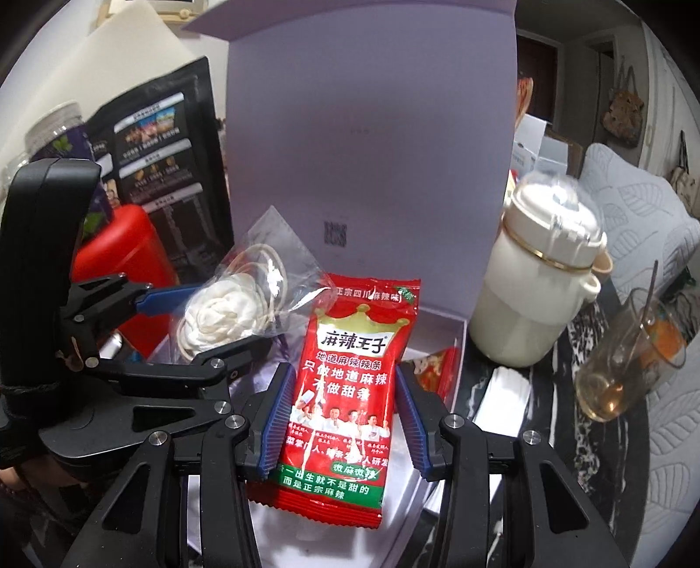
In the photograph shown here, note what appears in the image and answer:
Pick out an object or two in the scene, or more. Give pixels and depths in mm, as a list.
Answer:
- red spicy snack packet (345,393): 108 mm

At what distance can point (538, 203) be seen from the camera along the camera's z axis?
133 millimetres

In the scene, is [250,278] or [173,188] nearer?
[250,278]

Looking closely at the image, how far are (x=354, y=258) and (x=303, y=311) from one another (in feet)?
0.236

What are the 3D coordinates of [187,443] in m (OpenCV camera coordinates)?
(-0.050, 0.046, 0.065)

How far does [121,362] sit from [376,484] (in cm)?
11.9

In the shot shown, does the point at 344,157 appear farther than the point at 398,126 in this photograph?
Yes

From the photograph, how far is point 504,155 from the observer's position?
4.73 inches

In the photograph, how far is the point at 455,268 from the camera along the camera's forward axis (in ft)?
0.561

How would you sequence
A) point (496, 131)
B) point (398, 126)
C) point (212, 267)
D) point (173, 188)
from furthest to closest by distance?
point (212, 267)
point (173, 188)
point (398, 126)
point (496, 131)

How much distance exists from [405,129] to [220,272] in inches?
6.12

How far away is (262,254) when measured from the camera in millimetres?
165

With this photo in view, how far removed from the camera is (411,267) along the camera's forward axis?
0.605ft

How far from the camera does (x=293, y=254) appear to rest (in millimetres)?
159

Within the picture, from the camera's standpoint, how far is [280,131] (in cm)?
16.9

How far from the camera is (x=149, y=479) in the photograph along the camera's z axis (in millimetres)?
44

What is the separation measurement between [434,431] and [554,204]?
15.8 centimetres

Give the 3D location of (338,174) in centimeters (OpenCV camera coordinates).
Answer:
(-0.4, -8.4, 17.1)
